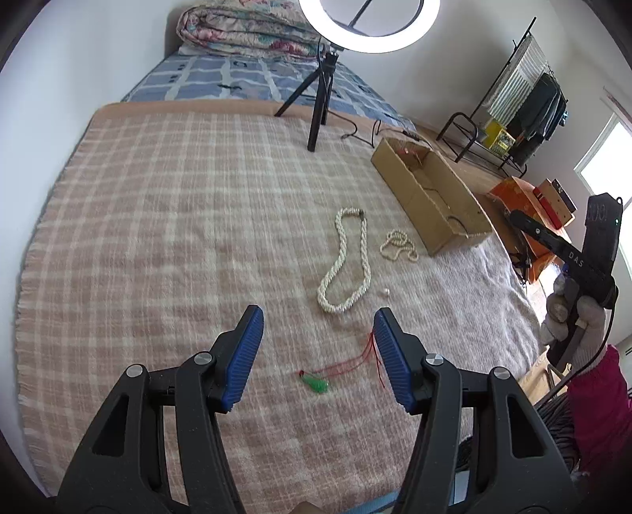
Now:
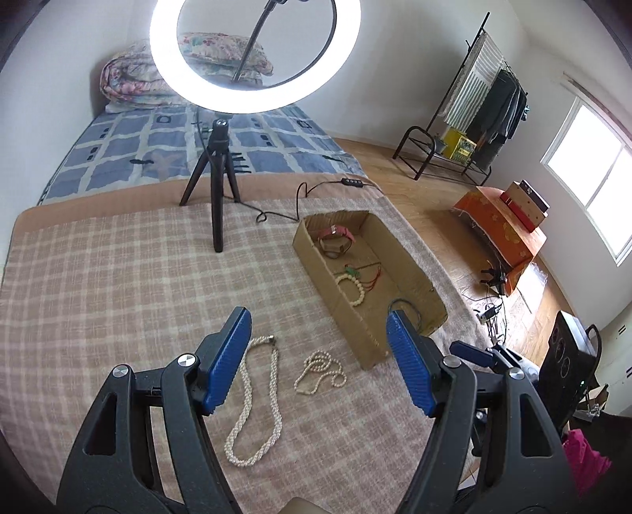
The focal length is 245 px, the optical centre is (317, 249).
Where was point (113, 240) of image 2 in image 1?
[214, 128]
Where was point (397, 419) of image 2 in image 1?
[456, 305]
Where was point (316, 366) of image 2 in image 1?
[395, 240]
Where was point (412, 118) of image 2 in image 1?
[457, 105]
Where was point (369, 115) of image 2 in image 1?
[418, 96]
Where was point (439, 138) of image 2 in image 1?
[481, 128]
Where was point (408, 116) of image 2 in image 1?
[453, 103]
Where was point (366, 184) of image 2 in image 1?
[421, 140]
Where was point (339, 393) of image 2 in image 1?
[413, 267]
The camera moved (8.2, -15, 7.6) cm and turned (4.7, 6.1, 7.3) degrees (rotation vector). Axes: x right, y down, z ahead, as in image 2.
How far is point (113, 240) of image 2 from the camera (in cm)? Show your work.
Match in image 1: (214, 128)
Lens distortion: too large to triangulate
Estimated depth ≈ 30.0 cm
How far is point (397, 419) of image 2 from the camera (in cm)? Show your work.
Match in image 1: (456, 305)
Lens distortion: too large to triangulate
Estimated depth ≈ 27.0 cm
